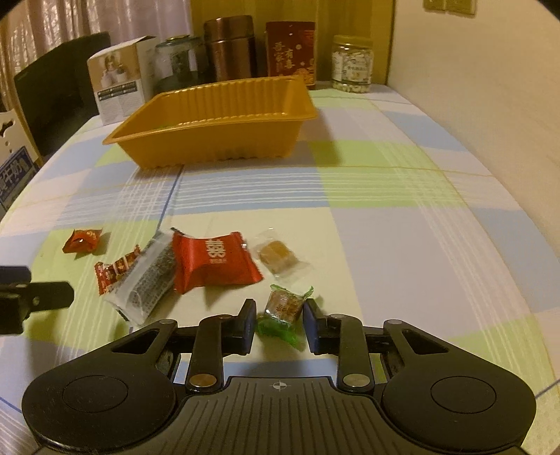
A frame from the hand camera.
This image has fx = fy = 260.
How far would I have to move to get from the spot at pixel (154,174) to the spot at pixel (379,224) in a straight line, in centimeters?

about 28.5 cm

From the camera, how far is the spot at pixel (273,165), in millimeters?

about 308 mm

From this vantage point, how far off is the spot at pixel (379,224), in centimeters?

about 23.7 cm

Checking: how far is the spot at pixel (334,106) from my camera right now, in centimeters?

about 45.6 cm

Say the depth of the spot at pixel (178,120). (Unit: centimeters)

about 42.6 cm

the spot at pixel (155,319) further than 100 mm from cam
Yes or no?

yes

